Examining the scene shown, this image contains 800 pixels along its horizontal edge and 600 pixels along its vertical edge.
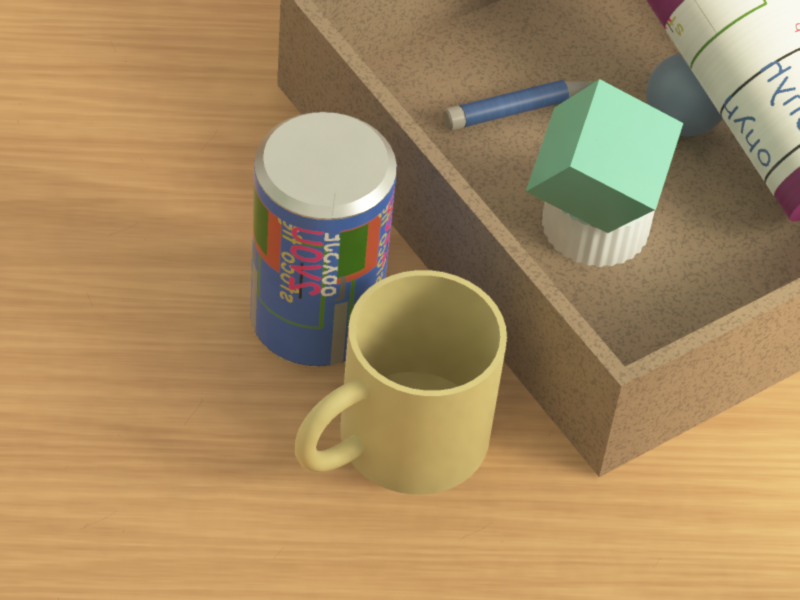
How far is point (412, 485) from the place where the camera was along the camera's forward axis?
1.083 m

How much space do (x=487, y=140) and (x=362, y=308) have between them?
205 millimetres

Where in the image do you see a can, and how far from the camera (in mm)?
(318, 232), 1046 mm

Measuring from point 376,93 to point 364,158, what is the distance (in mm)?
99

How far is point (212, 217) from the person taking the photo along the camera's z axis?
46.75 inches

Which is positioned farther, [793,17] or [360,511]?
[793,17]

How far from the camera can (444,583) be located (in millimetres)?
1060

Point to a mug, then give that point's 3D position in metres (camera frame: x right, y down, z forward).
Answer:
(421, 353), at (0.011, 0.026, 1.117)

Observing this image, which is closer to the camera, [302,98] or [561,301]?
[561,301]

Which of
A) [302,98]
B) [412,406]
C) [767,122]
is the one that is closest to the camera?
[412,406]

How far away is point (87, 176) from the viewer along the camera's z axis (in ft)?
3.934

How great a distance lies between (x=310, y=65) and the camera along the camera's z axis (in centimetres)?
120.0

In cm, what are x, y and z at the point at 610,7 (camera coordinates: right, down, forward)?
(12.0, -16.7, 130.1)

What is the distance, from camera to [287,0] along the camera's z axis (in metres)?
1.191

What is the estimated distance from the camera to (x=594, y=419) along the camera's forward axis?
3.548 ft

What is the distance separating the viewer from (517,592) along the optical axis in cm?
105.9

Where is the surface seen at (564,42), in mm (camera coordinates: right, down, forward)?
(93, -145, 1281)

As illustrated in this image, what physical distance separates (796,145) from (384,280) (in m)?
0.230

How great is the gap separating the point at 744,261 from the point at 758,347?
0.325ft
